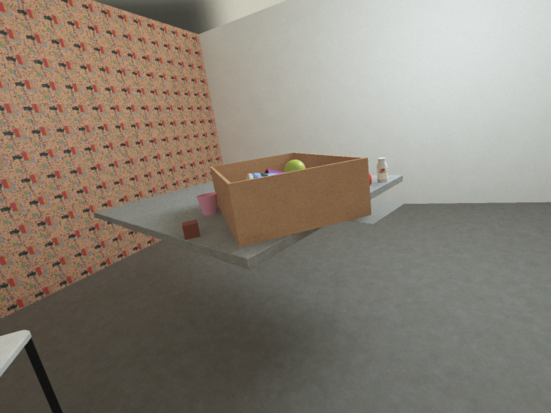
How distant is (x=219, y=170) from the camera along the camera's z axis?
1284 mm

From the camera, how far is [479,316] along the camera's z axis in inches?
57.60

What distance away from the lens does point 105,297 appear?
225.0 cm

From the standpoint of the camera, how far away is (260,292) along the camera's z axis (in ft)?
6.528

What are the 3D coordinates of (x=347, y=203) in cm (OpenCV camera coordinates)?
(20.6, -0.9, 82.6)

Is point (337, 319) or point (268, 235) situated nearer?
point (268, 235)

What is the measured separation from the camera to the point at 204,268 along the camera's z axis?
98.44 inches

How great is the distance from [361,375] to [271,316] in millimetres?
625

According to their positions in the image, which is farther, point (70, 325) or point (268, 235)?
point (70, 325)

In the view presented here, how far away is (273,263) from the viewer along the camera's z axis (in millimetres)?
2385

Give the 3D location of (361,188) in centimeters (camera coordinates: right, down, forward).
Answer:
(24.8, -5.2, 82.9)

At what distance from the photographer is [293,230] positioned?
79.4 centimetres

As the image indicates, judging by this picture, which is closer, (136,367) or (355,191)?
(355,191)

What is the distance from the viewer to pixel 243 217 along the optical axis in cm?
74.5

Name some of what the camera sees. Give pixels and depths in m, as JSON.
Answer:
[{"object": "bottle", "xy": [382, 171], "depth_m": 1.228}, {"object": "block", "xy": [191, 229], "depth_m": 0.880}, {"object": "cup", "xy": [208, 203], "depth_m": 1.115}]

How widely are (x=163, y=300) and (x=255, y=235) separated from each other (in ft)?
5.318

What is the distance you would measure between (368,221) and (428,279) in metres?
1.327

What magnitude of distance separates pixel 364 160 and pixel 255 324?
4.021ft
